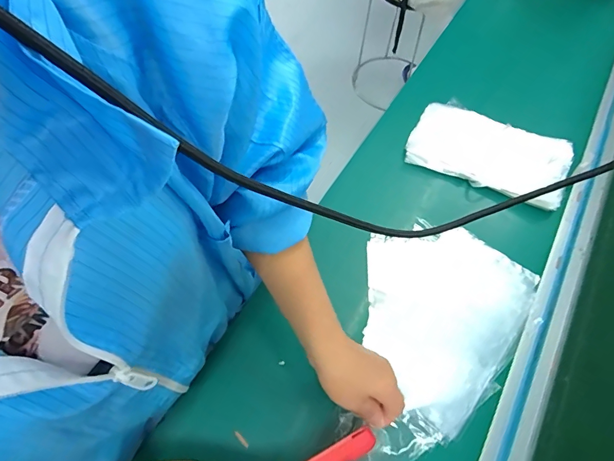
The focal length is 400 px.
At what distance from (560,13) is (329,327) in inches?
39.66

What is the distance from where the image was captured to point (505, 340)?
1.545ft

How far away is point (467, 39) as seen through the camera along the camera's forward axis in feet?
3.503

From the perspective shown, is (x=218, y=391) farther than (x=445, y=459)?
Yes

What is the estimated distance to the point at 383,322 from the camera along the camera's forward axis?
18.64 inches

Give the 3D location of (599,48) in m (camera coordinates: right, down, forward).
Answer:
(0.705, -0.439, 0.957)

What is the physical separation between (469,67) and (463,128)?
2.129ft

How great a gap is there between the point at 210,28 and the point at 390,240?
0.396m

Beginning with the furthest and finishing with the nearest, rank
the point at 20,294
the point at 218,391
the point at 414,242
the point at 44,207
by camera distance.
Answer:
the point at 414,242 → the point at 218,391 → the point at 20,294 → the point at 44,207

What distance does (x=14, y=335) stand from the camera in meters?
0.179

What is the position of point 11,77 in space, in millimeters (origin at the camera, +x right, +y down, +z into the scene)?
(-98, -50, 131)

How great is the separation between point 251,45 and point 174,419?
15.19 inches

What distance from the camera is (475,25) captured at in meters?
1.033

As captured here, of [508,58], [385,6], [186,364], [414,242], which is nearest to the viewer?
[186,364]

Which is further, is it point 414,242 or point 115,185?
point 414,242

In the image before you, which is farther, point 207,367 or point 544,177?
point 544,177

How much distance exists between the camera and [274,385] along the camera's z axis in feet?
1.475

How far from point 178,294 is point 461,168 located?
0.461 m

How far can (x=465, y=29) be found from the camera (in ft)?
3.443

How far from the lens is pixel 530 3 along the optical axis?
3.091 ft

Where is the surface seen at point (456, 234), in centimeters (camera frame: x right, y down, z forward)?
(20.4, 0.5, 54.3)

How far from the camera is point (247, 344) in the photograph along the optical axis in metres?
0.475

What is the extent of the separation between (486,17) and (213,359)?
3.440 ft
